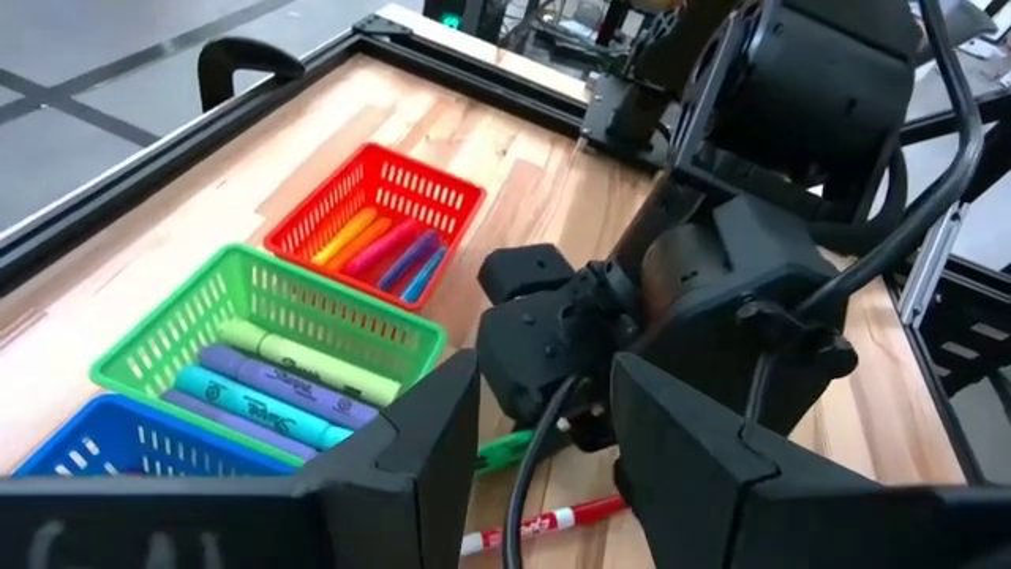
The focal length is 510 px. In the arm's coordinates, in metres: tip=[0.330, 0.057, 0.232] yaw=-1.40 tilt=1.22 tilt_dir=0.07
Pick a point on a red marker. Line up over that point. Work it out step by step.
Red marker: at (585, 514)
Going straight down, the gripper lands: below the image
Error right in the image ≈ 0.098 m
Error up in the image ≈ 0.081 m
Image right, in the arm's axes = (cos(yaw), sin(yaw)) = (cos(-1.40), sin(-1.40)) = (0.170, -0.985)
Image up, in the arm's axes = (-sin(yaw), cos(yaw)) = (0.985, 0.170)
Move = error right × image right + error up × image up = 0.098 × (0.170, -0.985) + 0.081 × (0.985, 0.170) = (0.096, -0.083) m
Target = tip + move = (0.330, 0.057) + (0.096, -0.083) = (0.426, -0.026) m
Distance to move = √(0.096² + (-0.083)²) = 0.127 m
Lined up already (within 0.02 m)? 0.127 ≥ 0.02, so no
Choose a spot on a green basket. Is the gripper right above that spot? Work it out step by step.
Green basket: at (250, 286)
Going straight down, the gripper lands: below the image
Error right in the image ≈ -0.140 m
Error up in the image ≈ 0.183 m
Image right, in the arm's axes = (cos(yaw), sin(yaw)) = (cos(-1.40), sin(-1.40)) = (0.170, -0.985)
Image up, in the arm's axes = (-sin(yaw), cos(yaw)) = (0.985, 0.170)
Move = error right × image right + error up × image up = -0.140 × (0.170, -0.985) + 0.183 × (0.985, 0.170) = (0.156, 0.169) m
Target = tip + move = (0.330, 0.057) + (0.156, 0.169) = (0.486, 0.226) m
Distance to move = √(0.156² + 0.169²) = 0.230 m
Lined up (within 0.02 m)? 0.230 ≥ 0.02, so no
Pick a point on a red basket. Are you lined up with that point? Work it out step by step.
Red basket: at (381, 180)
Going straight down, the gripper lands: below the image
Error right in the image ≈ -0.082 m
Error up in the image ≈ 0.328 m
Image right, in the arm's axes = (cos(yaw), sin(yaw)) = (cos(-1.40), sin(-1.40)) = (0.170, -0.985)
Image up, in the arm's axes = (-sin(yaw), cos(yaw)) = (0.985, 0.170)
Move = error right × image right + error up × image up = -0.082 × (0.170, -0.985) + 0.328 × (0.985, 0.170) = (0.309, 0.137) m
Target = tip + move = (0.330, 0.057) + (0.309, 0.137) = (0.639, 0.194) m
Distance to move = √(0.309² + 0.137²) = 0.338 m
Lined up (within 0.02 m)? 0.338 ≥ 0.02, so no
